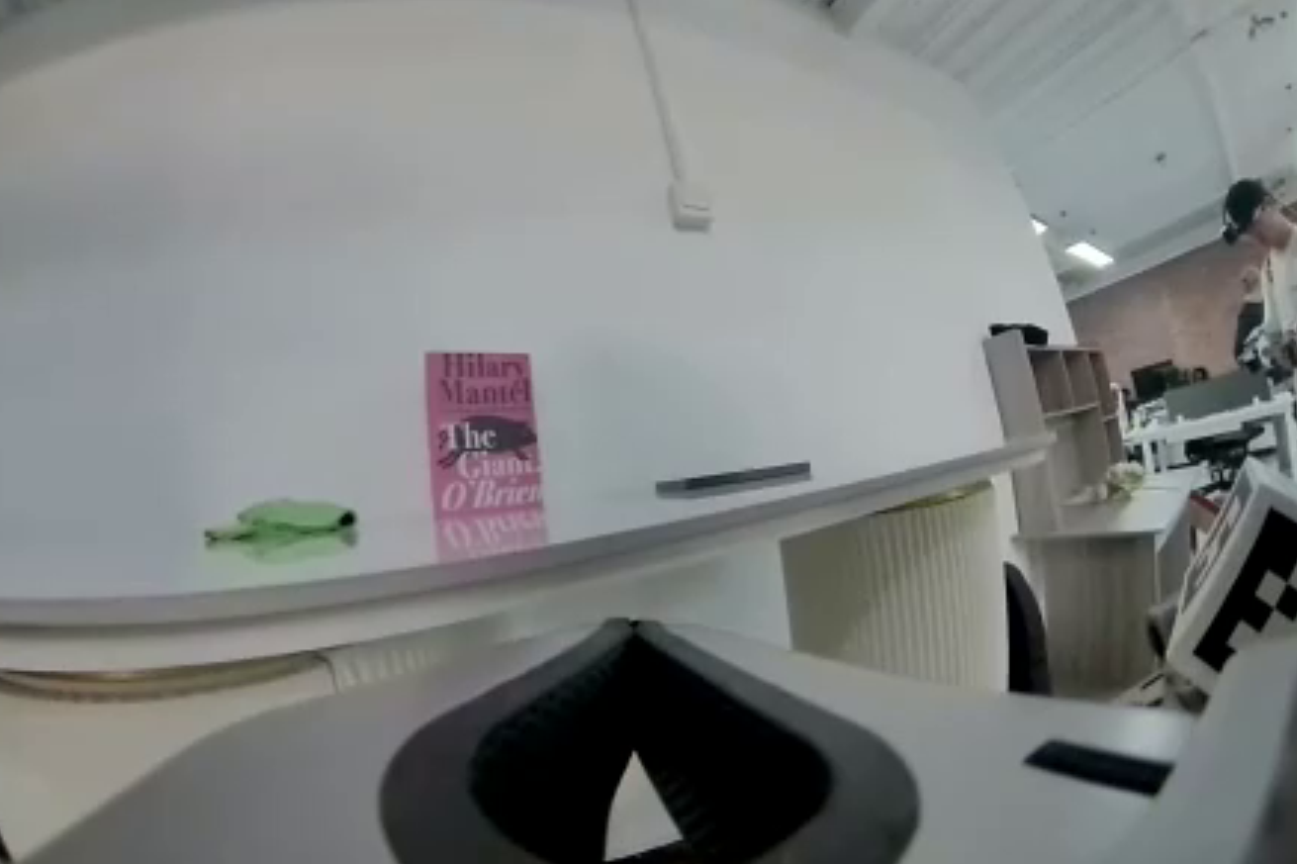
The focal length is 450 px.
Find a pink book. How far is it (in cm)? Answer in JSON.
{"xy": [488, 452], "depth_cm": 62.5}
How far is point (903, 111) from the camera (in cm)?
137.3
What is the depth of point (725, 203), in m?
0.949
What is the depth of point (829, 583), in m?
0.455
